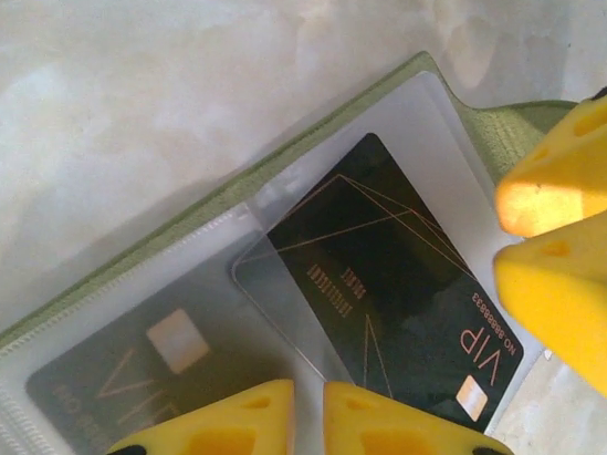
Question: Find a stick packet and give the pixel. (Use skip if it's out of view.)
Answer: skip

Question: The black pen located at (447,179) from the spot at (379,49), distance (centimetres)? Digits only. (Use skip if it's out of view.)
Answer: skip

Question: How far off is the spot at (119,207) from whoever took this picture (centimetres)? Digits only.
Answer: 9.6

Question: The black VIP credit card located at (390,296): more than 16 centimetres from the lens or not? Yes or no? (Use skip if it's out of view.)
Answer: No.

